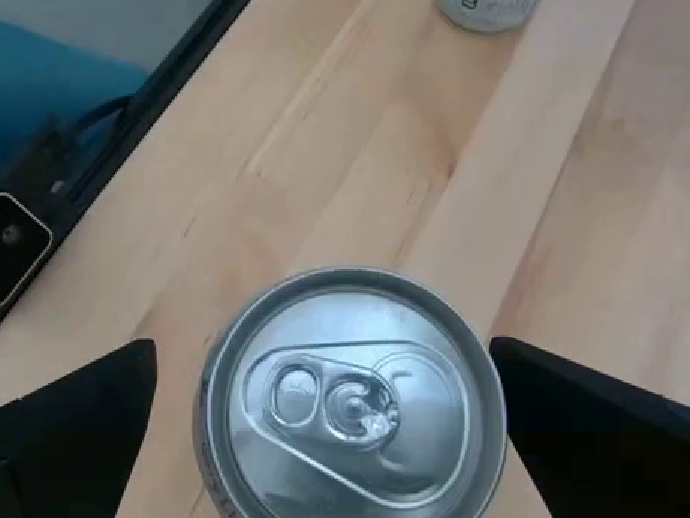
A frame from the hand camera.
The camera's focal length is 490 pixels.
please estimate depth for the dark-lidded can at pixel <350, 421>
Answer in a sentence.
The dark-lidded can at pixel <350, 421> lies at roughly 8.1 cm from the camera.
How far do I need to slide sideways to line up with the dark-lidded can at pixel <350, 421>? Answer in a sentence.
The sideways correction needed to align the end effector with the dark-lidded can at pixel <350, 421> is 0.1 cm right.
